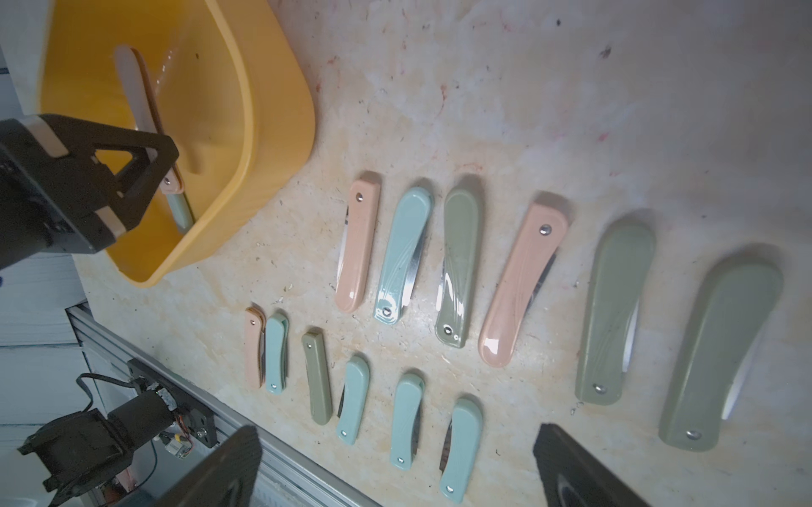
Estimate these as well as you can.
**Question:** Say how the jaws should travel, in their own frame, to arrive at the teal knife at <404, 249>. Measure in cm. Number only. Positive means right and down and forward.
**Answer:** [0.1, -1.3, 11.5]

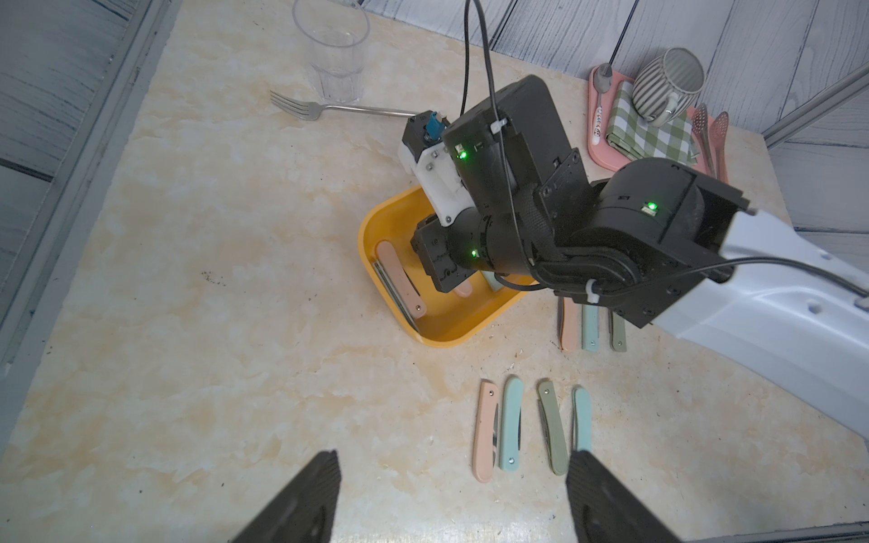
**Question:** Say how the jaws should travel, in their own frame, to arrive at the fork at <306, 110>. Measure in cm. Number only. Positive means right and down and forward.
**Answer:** [-17.8, -9.7, 38.9]

